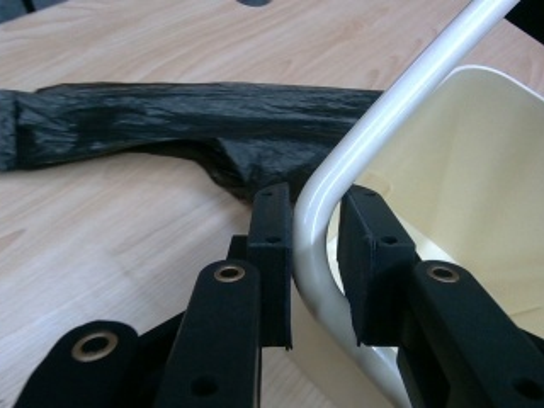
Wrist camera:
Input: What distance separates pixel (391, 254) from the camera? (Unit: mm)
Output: 75
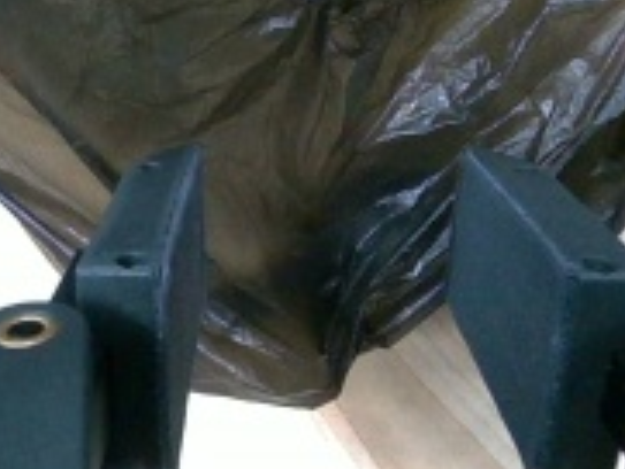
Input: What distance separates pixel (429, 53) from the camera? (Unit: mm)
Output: 118
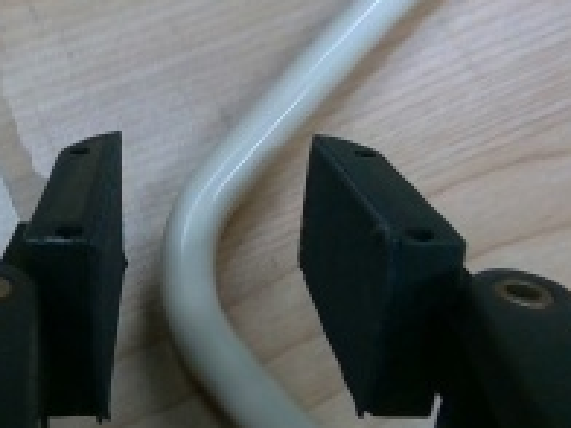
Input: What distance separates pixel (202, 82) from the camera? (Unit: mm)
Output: 132
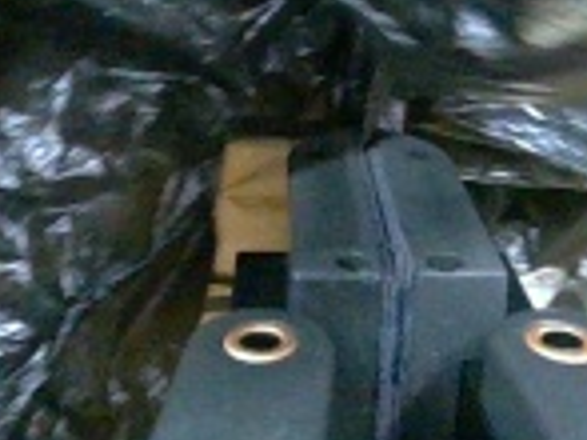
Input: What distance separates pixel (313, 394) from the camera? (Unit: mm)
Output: 66
